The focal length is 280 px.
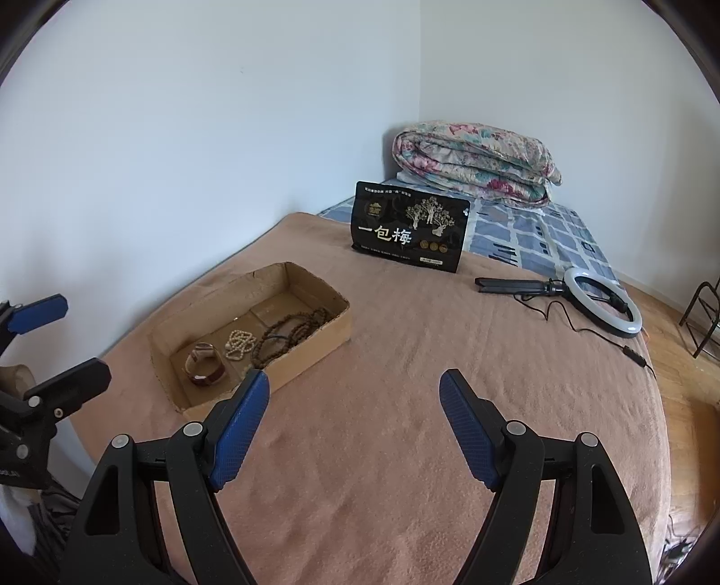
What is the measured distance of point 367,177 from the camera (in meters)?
1.064

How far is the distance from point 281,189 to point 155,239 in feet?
1.216

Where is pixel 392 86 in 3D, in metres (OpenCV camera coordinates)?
(0.172, -0.966, 0.977)

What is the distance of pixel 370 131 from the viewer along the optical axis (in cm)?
96.1

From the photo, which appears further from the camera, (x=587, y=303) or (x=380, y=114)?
(x=380, y=114)

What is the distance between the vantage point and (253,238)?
0.651 metres

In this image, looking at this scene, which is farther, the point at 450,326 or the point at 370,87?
the point at 370,87

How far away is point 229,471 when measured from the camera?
0.068 meters

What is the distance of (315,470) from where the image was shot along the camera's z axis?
247mm

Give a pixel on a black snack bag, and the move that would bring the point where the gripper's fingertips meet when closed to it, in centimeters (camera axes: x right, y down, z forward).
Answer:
(409, 227), offset (10.9, -18.0, 40.7)

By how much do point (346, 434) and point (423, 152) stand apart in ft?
3.720

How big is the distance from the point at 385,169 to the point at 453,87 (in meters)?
0.715

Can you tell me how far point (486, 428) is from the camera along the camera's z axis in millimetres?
74

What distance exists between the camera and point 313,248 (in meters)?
0.614

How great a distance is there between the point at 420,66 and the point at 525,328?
5.153 feet

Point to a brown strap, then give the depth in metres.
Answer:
(204, 364), 0.339 metres

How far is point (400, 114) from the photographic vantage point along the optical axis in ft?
3.749

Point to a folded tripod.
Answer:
(601, 306)

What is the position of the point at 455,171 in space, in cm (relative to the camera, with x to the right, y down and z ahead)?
(42.7, -53.8, 102.9)

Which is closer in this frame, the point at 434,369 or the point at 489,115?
the point at 434,369

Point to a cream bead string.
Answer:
(238, 342)
